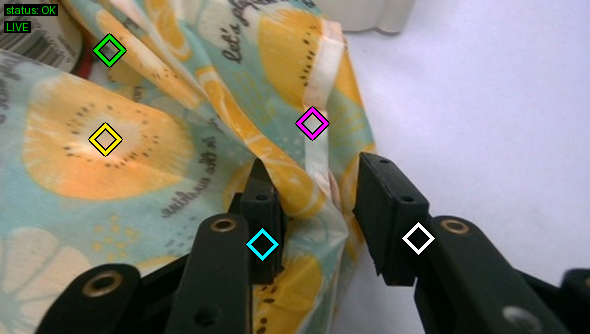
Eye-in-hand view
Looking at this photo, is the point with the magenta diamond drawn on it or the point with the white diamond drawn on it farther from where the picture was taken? the point with the magenta diamond drawn on it
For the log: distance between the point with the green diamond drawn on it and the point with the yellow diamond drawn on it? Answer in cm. 5.1 cm
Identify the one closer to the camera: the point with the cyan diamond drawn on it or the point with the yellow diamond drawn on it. the point with the cyan diamond drawn on it
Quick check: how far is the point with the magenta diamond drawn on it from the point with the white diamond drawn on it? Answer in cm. 4.7 cm
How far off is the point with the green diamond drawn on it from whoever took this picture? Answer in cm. 13.3 cm
